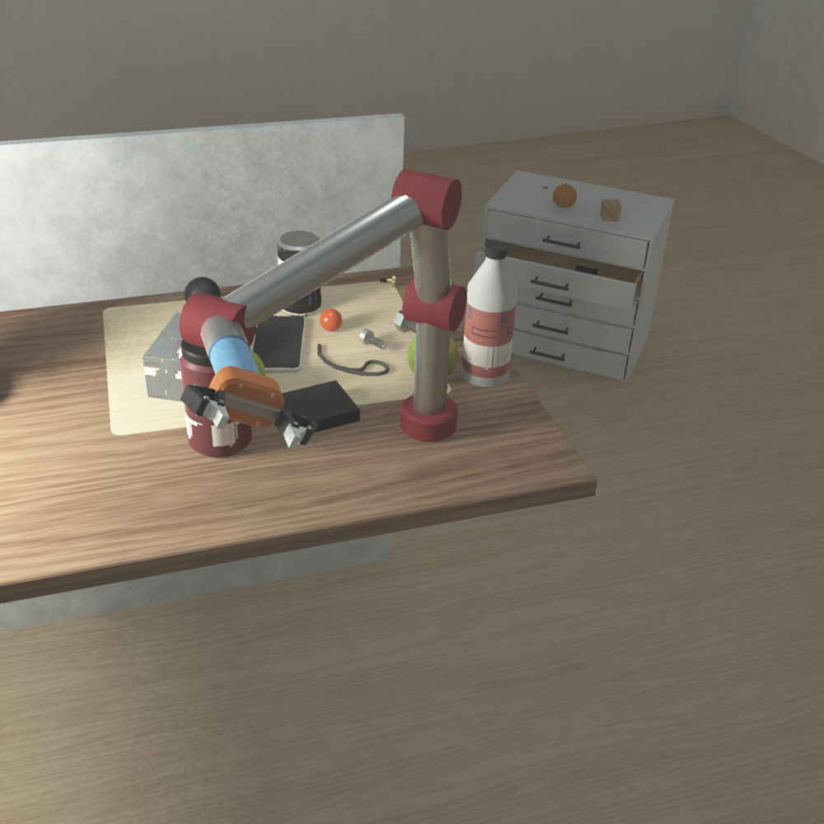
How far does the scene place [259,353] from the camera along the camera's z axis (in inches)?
60.45

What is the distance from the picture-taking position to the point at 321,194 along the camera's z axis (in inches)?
77.52

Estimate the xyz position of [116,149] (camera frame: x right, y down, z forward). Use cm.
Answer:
(-51.5, -45.8, 180.6)

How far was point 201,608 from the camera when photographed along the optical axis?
94.70 inches

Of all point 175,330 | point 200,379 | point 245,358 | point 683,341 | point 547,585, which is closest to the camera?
point 245,358

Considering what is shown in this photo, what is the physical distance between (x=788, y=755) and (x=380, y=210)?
1.567 meters

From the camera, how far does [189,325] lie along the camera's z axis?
1126 millimetres

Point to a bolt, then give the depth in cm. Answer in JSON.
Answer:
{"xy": [371, 339], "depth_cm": 156.7}

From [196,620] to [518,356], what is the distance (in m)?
1.467

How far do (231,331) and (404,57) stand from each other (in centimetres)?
380.9

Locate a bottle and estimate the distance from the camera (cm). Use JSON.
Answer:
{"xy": [489, 320], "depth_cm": 143.5}

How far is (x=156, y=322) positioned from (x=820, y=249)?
327.0 cm

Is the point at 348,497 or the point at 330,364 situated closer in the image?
the point at 348,497

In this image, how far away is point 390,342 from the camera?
1590mm

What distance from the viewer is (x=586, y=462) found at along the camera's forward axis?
2918 mm

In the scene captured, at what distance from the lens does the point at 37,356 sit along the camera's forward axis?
59.95 inches

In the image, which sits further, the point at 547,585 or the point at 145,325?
the point at 547,585

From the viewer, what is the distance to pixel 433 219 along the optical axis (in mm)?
1160

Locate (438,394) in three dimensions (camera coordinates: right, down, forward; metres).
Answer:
(0.035, -0.023, 1.355)
